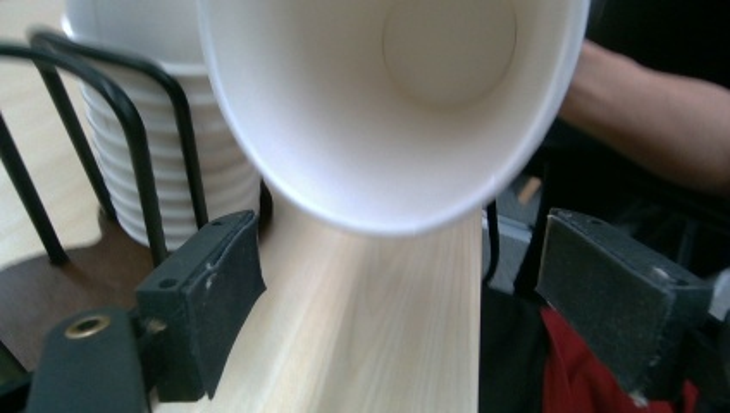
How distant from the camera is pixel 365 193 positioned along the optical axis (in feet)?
0.346

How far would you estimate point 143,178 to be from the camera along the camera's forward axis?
142mm

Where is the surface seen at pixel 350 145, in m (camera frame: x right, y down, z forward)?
(-0.004, -0.020, 0.125)

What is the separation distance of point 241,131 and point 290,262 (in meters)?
0.163

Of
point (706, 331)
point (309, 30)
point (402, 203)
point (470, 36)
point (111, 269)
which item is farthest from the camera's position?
point (111, 269)

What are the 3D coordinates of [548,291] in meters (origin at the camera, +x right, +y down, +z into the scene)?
(0.047, 0.022, 0.094)

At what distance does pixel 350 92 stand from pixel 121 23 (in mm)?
90

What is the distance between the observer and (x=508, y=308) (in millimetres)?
331

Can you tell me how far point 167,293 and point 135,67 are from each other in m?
0.119

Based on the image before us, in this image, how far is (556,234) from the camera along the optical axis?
0.090 meters

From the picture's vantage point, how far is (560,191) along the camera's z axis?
0.406m

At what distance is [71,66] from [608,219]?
478mm

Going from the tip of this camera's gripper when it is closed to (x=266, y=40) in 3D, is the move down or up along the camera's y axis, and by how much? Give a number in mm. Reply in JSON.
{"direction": "up", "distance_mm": 55}

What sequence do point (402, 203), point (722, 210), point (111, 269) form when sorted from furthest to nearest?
1. point (722, 210)
2. point (111, 269)
3. point (402, 203)

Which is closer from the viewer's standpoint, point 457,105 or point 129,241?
point 457,105

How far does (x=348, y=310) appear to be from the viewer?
0.757 feet

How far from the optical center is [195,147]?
0.561 ft

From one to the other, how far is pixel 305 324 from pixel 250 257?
13.9 centimetres

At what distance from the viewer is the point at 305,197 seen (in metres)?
0.096

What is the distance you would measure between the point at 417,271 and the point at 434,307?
3.0cm

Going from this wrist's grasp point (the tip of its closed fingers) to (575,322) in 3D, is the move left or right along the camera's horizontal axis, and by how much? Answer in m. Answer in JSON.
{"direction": "right", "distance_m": 0.038}

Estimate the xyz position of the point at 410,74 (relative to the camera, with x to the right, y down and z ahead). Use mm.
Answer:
(22, -61, 174)

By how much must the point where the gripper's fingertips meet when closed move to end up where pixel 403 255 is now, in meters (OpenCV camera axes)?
(0.019, 0.030, 0.164)

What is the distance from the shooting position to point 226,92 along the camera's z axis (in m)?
0.095

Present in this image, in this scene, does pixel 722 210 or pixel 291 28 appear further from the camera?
pixel 722 210

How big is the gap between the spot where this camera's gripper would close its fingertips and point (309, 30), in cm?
7.3
